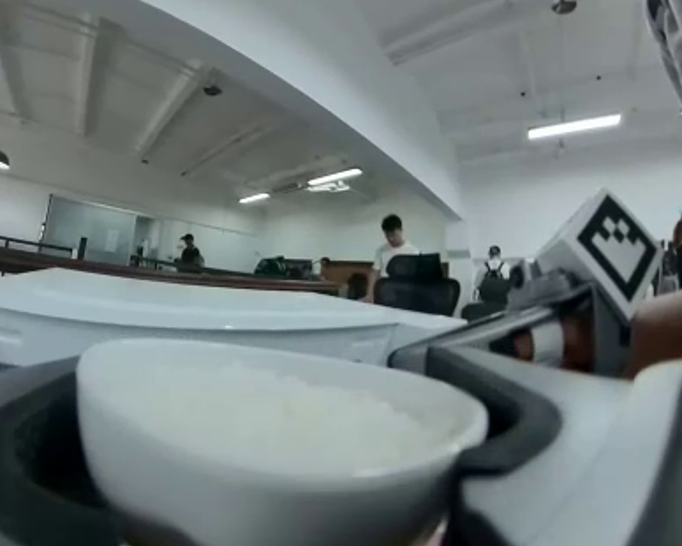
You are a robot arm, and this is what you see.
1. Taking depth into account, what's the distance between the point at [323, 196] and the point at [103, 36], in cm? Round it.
482 centimeters
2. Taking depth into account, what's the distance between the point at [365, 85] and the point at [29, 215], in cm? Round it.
629 centimeters
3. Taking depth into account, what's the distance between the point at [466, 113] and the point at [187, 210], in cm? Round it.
574 centimeters
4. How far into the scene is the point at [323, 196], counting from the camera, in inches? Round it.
219 inches
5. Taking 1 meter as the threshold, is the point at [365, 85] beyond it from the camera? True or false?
True
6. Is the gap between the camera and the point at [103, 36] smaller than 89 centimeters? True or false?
False
